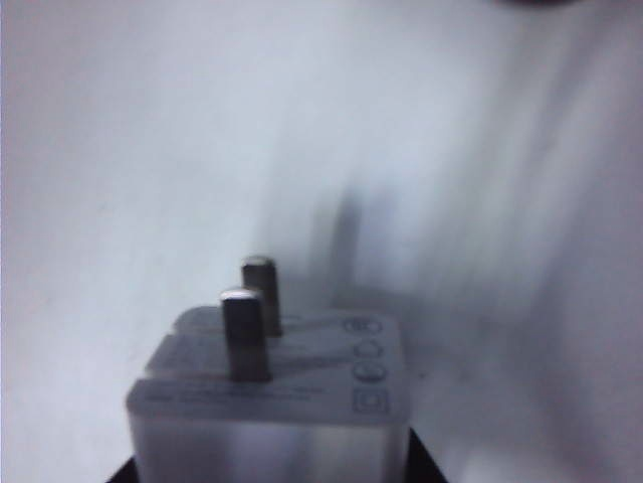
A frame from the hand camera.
Question: distance from the surface at (328, 76) to the surface at (447, 450) in millimetres?
Answer: Just about 89 mm.

Question: How much distance separates the camera from the surface at (152, 244) in millimetres?
Answer: I'd estimate 115 mm.

Question: Depth estimate for the surface at (447, 450), please. [millimetres]
Answer: Close to 108 mm.

Question: Along the viewing direction, how far away is the surface at (328, 76) in millimetres?
Answer: It's roughly 95 mm from the lens.

Question: What is the distance between the surface at (256, 446) and the surface at (152, 244), measured point to point in millimetres?
Answer: Just about 67 mm.

Question: From where this photo was taken, how far away is the surface at (256, 446) in millimetres?
Answer: Somewhere near 66 mm.

Question: how far is the surface at (573, 231) from the surface at (370, 29) in real life
[millimetres]
Answer: ~56 mm

Question: How far into the scene is the surface at (370, 29), counting from the camera in millimetres?
Answer: 91 mm.

